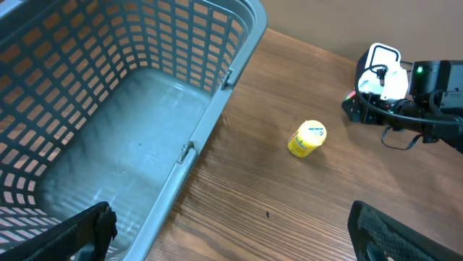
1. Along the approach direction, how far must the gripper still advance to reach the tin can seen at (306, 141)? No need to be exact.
About 354 mm.
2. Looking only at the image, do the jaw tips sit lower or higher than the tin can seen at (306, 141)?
In the image, the jaw tips appear lower than the tin can seen at (306, 141).
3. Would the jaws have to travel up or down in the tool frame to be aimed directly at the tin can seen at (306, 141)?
It's down in the gripper's frame.
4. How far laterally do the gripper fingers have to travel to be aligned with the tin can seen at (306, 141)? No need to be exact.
Best guess: 153 mm to the right.
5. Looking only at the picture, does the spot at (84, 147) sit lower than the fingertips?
No.
